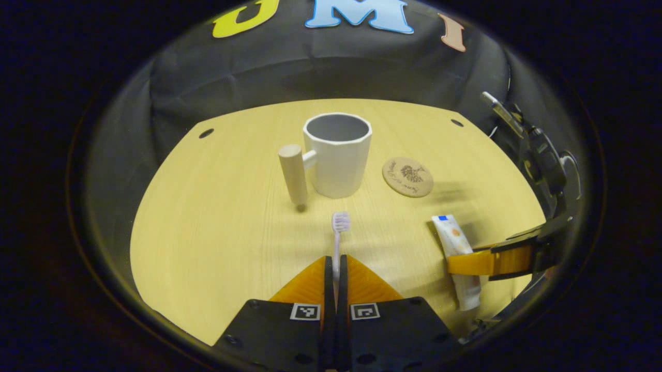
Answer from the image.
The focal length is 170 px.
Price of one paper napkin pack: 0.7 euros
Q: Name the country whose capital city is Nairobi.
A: Nairobi is the capital of Kenya.
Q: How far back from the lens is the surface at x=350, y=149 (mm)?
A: Roughly 168 mm
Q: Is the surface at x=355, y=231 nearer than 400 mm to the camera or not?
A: Yes
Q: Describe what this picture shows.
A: A gripper holds a toothbrush over a light wooden table with a white mug and a round coaster, while a second gripper on the right holds a tube.
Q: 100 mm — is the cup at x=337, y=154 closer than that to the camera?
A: No
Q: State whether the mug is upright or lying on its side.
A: Upright
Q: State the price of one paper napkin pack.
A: One paper napkin pack costs 0.7 euros.
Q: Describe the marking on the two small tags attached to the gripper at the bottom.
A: Black-and-white square marker patterns
